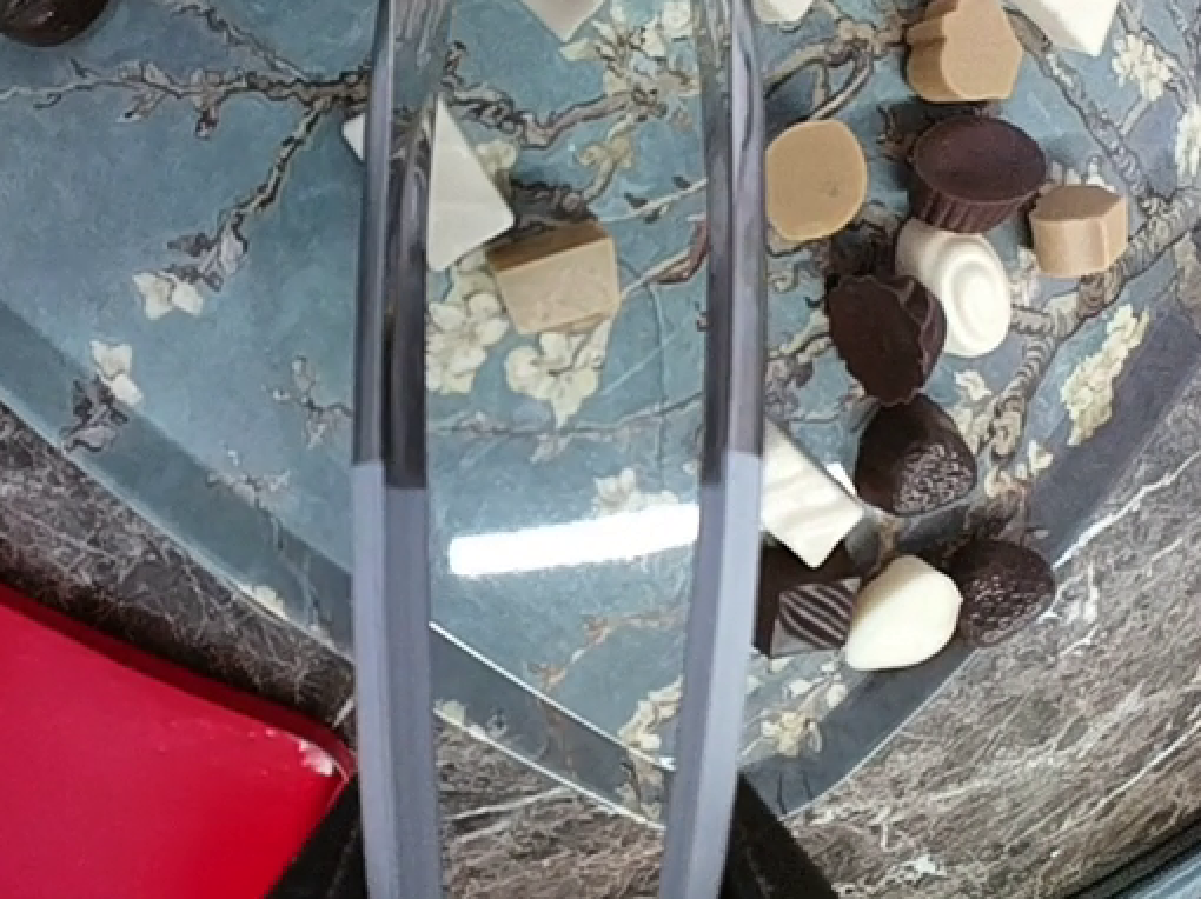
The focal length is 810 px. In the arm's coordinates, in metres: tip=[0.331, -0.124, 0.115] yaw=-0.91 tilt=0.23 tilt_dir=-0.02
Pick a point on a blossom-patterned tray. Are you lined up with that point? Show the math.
Blossom-patterned tray: pixel (114, 215)
Where the gripper would land: (481, 509)
Gap right in the picture ≈ -0.077 m
Gap up in the picture ≈ 0.072 m
Picture right, in the arm's axes = (cos(yaw), sin(yaw)) = (cos(-0.91), sin(-0.91)) = (0.614, -0.790)
Picture up, in the arm's axes = (-sin(yaw), cos(yaw)) = (0.790, 0.614)
Move = gap right · picture right + gap up · picture up = -0.077 · (0.614, -0.790) + 0.072 · (0.790, 0.614) = (0.010, 0.105) m
Goal = tip + move = (0.331, -0.124) + (0.010, 0.105) = (0.341, -0.019) m
Length of the move = √(0.010² + 0.105²) = 0.105 m
Lined up (within 0.02 m)? 0.105 ≥ 0.02, so no
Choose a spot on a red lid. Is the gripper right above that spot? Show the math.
Red lid: pixel (5, 768)
Where the gripper would land: (481, 509)
Gap right in the picture ≈ -0.153 m
Gap up in the picture ≈ -0.086 m
Picture right, in the arm's axes = (cos(yaw), sin(yaw)) = (cos(-0.91), sin(-0.91)) = (0.614, -0.790)
Picture up, in the arm's axes = (-sin(yaw), cos(yaw)) = (0.790, 0.614)
Move = gap right · picture right + gap up · picture up = -0.153 · (0.614, -0.790) + (-0.086) · (0.790, 0.614) = (-0.162, 0.068) m
Goal = tip + move = (0.331, -0.124) + (-0.162, 0.068) = (0.169, -0.056) m
Length of the move = √((-0.162)² + 0.068²) = 0.176 m
Lined up (within 0.02 m)? 0.176 ≥ 0.02, so no
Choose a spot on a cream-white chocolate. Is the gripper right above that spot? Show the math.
Cream-white chocolate: pixel (957, 267)
Where the gripper would land: (481, 509)
Gap right in the picture ≈ 0.108 m
Gap up in the picture ≈ 0.056 m
Picture right, in the arm's axes = (cos(yaw), sin(yaw)) = (cos(-0.91), sin(-0.91)) = (0.614, -0.790)
Picture up, in the arm's axes = (-sin(yaw), cos(yaw)) = (0.790, 0.614)
Move = gap right · picture right + gap up · picture up = 0.108 · (0.614, -0.790) + 0.056 · (0.790, 0.614) = (0.111, -0.051) m
Goal = tip + move = (0.331, -0.124) + (0.111, -0.051) = (0.442, -0.175) m
Length of the move = √(0.111² + (-0.051)²) = 0.122 m
Lined up (within 0.02 m)? 0.122 ≥ 0.02, so no
